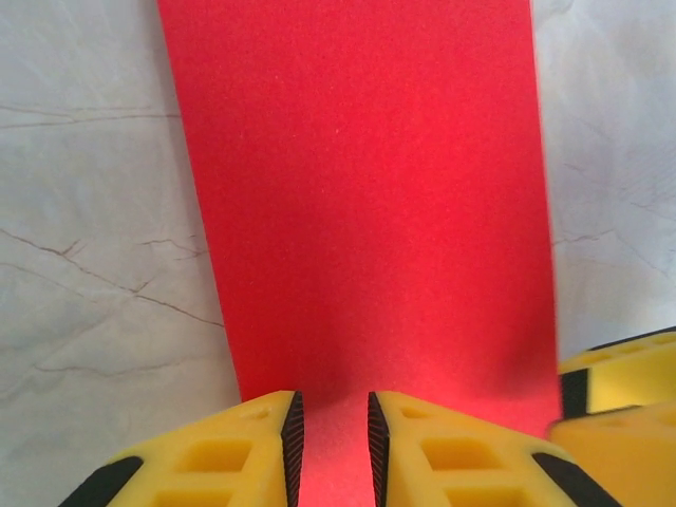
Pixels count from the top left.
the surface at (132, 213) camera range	0.082 m.
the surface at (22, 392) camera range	0.077 m.
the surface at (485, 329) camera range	0.125 m.
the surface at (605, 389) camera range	0.135 m.
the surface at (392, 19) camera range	0.101 m.
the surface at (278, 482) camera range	0.067 m.
